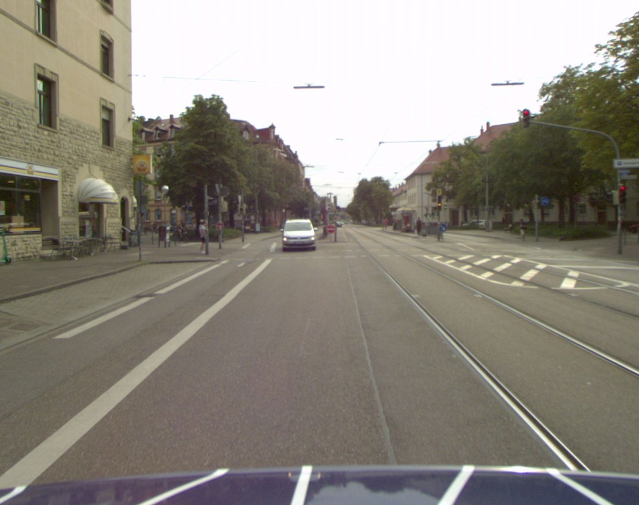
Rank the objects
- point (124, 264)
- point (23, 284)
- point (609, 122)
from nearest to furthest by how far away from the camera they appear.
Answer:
point (23, 284) → point (124, 264) → point (609, 122)

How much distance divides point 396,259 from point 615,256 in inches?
386

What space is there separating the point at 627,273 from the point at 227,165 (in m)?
34.4

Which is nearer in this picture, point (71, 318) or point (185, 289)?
point (71, 318)

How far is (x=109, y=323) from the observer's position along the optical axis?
8.75m

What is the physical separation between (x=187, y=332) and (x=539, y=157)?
124 feet

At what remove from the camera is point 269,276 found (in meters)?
15.1

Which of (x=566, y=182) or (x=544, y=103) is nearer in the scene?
(x=566, y=182)

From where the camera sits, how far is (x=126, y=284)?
540 inches

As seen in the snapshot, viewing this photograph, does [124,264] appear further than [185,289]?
Yes

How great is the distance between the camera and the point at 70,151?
19618mm

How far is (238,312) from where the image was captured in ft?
30.5

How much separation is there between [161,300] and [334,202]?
2479 centimetres

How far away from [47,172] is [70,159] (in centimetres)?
184

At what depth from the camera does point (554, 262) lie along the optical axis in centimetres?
1788

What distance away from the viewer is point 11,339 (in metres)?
7.45

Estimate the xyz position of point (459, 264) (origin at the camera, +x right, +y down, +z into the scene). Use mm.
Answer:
(4838, 386, 16842)

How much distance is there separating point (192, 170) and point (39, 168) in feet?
85.2

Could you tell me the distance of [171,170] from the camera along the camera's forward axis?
48.5 meters

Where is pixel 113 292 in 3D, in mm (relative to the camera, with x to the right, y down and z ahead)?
(-5378, 1012, 12305)

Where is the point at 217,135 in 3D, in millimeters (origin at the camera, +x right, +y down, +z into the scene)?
(-9351, -10676, 42470)

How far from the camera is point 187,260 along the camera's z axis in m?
20.2

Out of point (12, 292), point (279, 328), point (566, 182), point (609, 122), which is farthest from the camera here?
point (566, 182)
